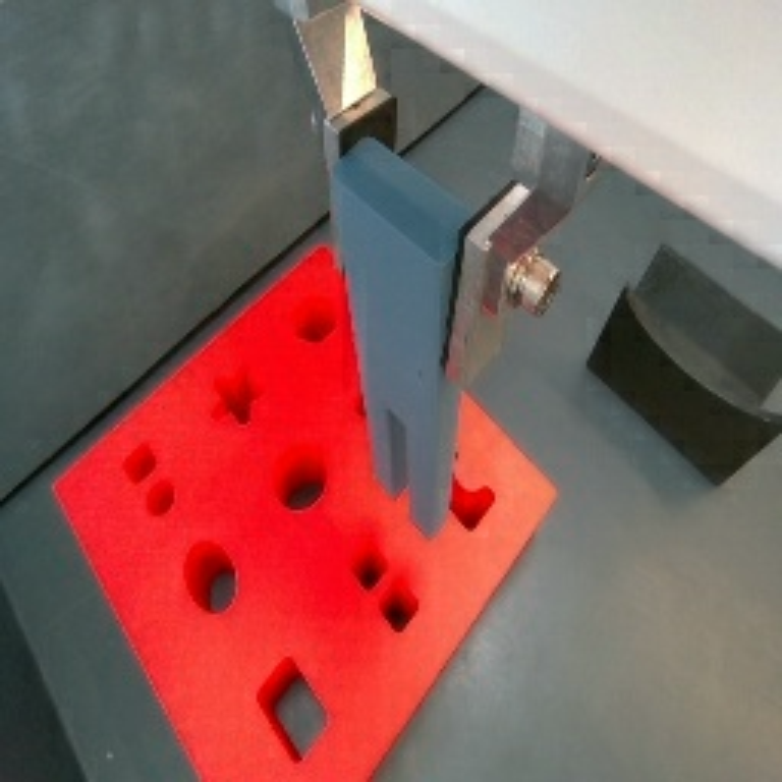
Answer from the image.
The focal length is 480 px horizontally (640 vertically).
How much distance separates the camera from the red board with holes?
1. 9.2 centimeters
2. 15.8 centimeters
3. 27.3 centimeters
3.

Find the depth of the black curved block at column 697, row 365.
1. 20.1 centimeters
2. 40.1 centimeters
2.

